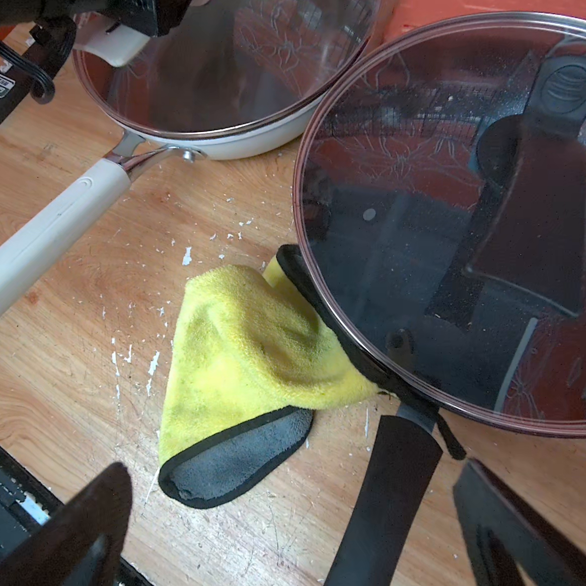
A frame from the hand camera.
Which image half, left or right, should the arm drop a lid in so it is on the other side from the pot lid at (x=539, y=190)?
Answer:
left
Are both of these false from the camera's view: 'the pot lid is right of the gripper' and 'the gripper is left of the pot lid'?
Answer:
no
